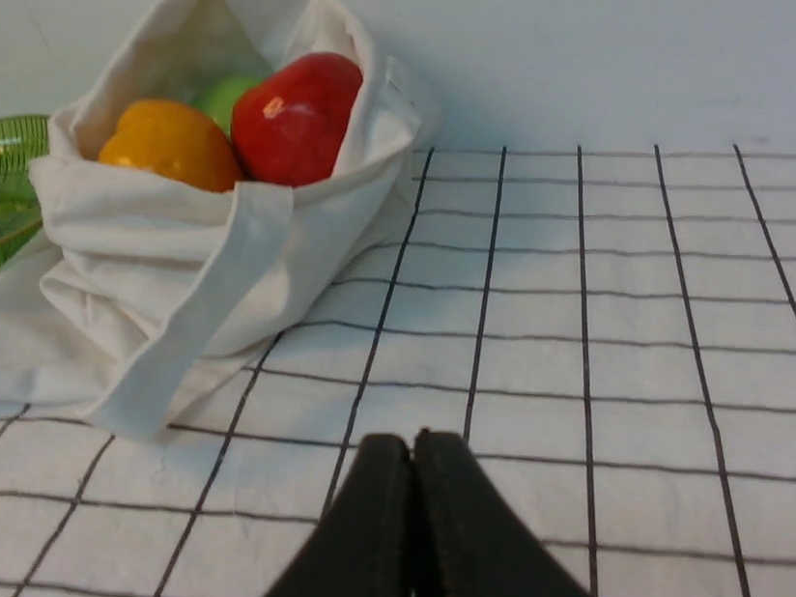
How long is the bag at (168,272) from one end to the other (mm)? About 249mm
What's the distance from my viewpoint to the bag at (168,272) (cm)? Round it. About 40cm
